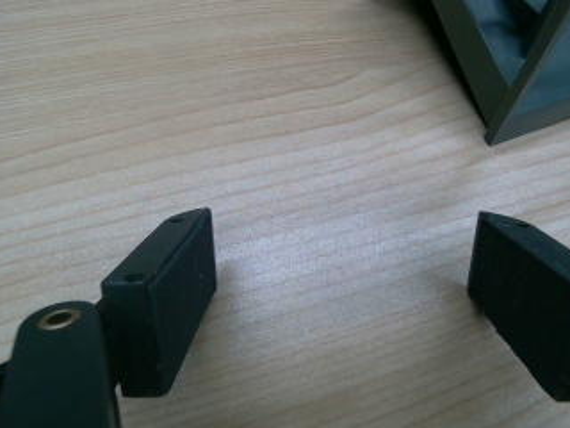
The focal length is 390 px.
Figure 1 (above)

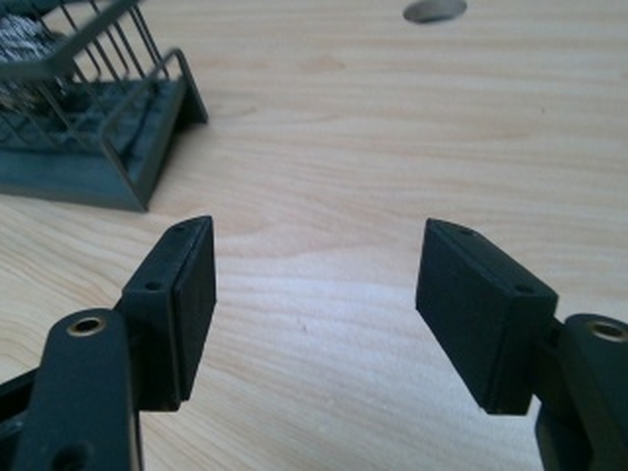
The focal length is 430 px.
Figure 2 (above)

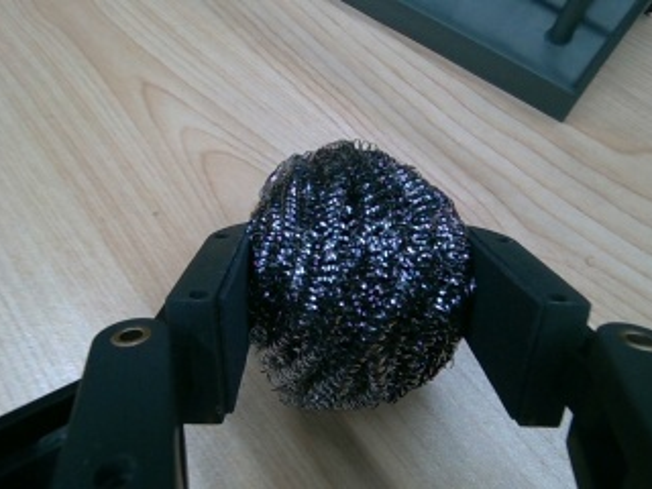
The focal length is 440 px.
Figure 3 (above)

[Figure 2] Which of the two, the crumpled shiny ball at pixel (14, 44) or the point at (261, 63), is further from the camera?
point at (261, 63)
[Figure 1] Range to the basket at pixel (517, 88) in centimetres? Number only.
11
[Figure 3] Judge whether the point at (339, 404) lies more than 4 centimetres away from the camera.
yes
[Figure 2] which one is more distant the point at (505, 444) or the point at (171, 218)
point at (171, 218)
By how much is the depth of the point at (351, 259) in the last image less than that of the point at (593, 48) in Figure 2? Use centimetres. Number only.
21
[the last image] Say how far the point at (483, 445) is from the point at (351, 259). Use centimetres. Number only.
7
